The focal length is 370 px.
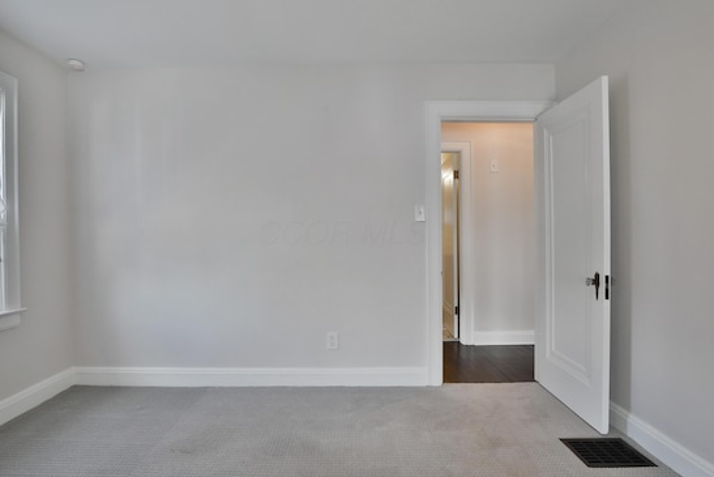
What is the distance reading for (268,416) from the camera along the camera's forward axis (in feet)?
7.75

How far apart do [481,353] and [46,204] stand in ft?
12.8

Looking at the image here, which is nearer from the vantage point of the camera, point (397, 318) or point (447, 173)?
point (397, 318)

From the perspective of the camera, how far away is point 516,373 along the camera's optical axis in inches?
124

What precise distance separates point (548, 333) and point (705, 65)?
1.82 meters

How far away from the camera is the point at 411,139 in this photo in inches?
111

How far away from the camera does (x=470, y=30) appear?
236cm

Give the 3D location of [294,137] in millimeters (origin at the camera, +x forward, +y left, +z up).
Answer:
(2798, 491, 779)

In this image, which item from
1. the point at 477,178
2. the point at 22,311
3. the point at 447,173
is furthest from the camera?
the point at 447,173

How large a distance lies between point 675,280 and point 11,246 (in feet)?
12.7

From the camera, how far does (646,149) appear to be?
2038 mm

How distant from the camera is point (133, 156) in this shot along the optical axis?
277 centimetres

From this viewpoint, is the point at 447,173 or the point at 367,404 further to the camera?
the point at 447,173

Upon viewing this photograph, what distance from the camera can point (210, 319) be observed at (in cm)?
282

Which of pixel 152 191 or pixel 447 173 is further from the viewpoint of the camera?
pixel 447 173

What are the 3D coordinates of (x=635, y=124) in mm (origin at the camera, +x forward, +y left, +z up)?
(2107, -1551, 638)

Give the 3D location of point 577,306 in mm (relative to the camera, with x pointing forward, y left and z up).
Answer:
(2403, -1399, -430)

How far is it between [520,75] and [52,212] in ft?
12.1

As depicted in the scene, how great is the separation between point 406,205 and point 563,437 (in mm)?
1736

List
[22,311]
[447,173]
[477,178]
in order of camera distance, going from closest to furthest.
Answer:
[22,311], [477,178], [447,173]

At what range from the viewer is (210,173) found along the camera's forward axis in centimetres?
279

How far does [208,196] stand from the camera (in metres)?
2.79

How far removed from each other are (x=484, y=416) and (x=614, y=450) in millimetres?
666
